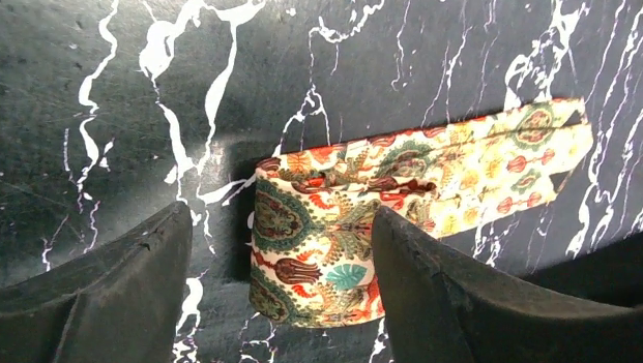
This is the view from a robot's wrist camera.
Operator: Camera distance of pixel <40, 43>? Tell me briefly.
Robot: About 13.5 centimeters.
Operator: please estimate depth for pixel <454, 282>
Tell me briefly.
Robot: Looks like 8.5 centimeters.
Operator: distance camera pixel <351, 111>
Tell me briefly.
Robot: It's 21.6 centimeters away.
Operator: Pixel <334, 52> and pixel <52, 210>: which is further from the camera? Tell me briefly.
Robot: That would be pixel <334, 52>.
